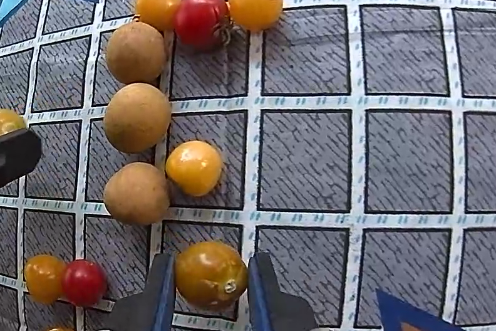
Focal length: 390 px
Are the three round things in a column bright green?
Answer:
No, they're tan brown.
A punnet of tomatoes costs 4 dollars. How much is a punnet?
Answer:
A punnet of tomatoes costs 4 dollars.
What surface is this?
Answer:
It is a dark grey cloth patterned with a grid of white lines.
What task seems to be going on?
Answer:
The gripper seems to be picking up small round produce, such as tomatoes.
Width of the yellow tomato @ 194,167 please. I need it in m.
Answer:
Somewhere near 0.021 metres.
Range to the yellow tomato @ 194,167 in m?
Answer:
I'd estimate 0.137 metres.
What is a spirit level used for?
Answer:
A spirit level is used to check whether a surface is level or upright.
